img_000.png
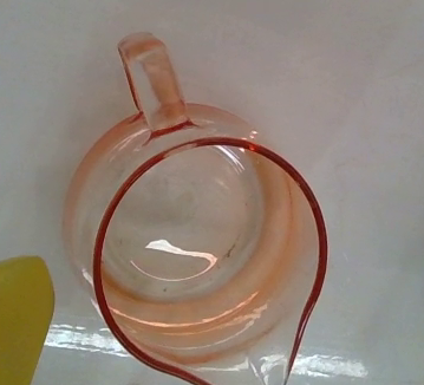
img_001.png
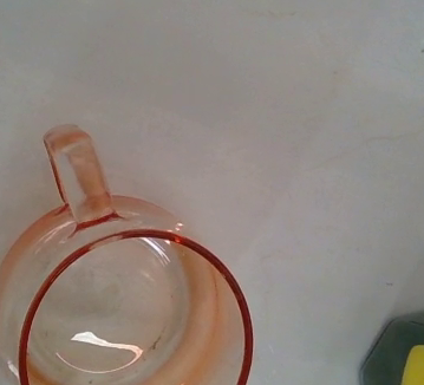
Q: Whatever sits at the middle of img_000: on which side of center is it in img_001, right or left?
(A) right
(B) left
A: B
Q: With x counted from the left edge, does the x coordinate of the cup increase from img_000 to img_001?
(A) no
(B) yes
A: A
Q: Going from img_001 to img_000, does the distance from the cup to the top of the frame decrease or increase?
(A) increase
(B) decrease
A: B
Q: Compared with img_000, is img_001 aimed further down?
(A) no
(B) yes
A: A
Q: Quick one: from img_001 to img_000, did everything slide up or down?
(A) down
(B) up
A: B
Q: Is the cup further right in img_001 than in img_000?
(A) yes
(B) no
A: B
